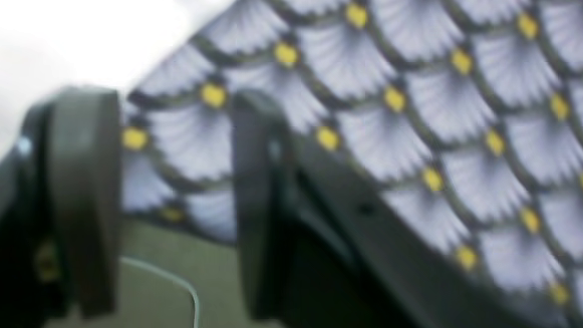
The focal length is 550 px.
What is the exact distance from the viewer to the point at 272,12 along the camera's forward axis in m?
0.171

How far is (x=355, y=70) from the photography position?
0.182m

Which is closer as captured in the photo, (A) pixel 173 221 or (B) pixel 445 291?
(B) pixel 445 291

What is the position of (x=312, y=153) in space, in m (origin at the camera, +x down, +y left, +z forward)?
(-0.002, -0.003, 0.096)

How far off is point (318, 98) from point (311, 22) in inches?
0.93

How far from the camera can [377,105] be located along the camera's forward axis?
0.609ft

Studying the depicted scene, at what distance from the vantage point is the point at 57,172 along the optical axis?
0.260 feet

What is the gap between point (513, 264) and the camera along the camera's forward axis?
20.4 centimetres

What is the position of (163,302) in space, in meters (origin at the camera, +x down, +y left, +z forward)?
(0.225, 0.208, 0.869)

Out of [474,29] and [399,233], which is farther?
[474,29]

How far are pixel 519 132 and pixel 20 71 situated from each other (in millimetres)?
161

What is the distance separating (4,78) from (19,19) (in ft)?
0.056

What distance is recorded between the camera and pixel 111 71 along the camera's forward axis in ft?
0.498

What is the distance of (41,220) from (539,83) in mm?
175

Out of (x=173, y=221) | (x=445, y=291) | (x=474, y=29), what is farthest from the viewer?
(x=474, y=29)

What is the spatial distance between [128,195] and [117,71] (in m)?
0.036

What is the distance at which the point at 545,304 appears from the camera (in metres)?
0.209

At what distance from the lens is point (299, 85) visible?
176 millimetres

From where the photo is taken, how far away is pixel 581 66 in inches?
8.24

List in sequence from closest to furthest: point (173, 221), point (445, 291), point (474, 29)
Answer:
point (445, 291) < point (173, 221) < point (474, 29)

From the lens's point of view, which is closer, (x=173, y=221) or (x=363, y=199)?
(x=363, y=199)

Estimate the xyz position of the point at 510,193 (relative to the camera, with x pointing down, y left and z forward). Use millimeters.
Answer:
(10, -71, 203)

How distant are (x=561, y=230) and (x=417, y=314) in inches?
6.41
